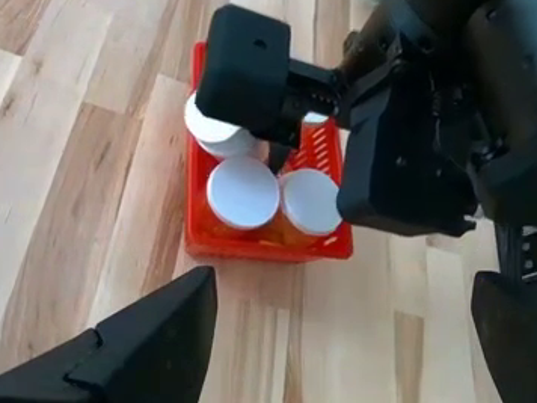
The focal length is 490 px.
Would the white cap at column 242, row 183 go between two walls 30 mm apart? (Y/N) N
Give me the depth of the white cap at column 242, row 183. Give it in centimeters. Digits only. 29.8
